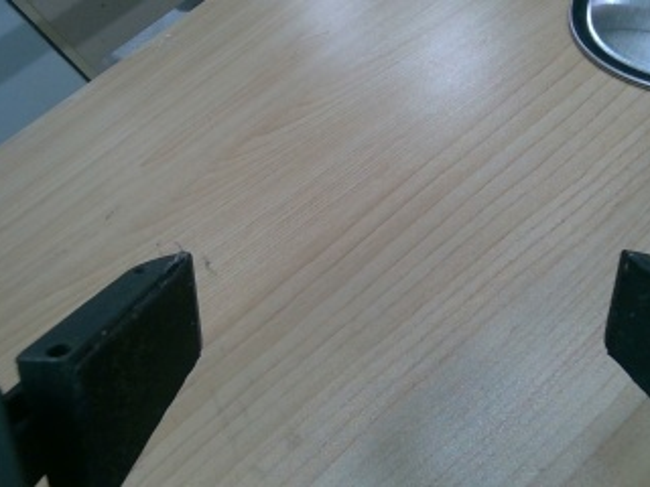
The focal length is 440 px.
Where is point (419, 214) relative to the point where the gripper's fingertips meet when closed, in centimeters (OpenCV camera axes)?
(2.3, -1.9, 7.5)

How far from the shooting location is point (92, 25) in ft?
3.809

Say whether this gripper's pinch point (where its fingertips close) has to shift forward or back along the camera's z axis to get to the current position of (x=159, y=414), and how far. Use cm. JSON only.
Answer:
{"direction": "back", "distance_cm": 2.9}

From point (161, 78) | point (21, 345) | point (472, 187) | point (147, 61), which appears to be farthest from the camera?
point (147, 61)

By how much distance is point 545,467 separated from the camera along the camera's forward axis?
12.0cm

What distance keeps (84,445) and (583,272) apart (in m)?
0.149

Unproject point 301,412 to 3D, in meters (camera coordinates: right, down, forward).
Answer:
(-0.008, 0.061, 0.159)

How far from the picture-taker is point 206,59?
349 mm

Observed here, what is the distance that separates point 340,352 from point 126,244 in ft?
0.500

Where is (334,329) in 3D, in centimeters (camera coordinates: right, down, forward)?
(0.4, 3.4, 17.2)

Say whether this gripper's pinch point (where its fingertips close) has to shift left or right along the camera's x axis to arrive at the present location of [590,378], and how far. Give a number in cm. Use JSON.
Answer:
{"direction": "right", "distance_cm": 6.3}

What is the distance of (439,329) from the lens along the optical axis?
0.155 m

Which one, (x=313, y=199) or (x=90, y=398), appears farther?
(x=313, y=199)

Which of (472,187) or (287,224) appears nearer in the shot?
(472,187)

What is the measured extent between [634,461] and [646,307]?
66 mm

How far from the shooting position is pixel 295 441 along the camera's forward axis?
0.154 m

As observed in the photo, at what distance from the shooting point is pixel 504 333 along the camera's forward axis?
0.145 metres

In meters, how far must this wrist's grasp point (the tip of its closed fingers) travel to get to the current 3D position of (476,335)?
0.057

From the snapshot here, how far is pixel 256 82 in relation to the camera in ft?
0.983

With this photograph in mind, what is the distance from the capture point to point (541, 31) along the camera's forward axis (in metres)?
0.219

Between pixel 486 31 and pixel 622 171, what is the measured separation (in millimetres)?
120

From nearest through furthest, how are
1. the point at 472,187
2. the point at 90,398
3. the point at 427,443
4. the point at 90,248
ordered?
the point at 90,398
the point at 427,443
the point at 472,187
the point at 90,248

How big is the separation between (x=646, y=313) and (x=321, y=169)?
6.66 inches

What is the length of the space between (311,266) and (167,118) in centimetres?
19.2

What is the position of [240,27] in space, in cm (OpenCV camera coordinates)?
(-6.7, -17.5, 35.7)

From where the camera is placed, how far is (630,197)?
0.153 m
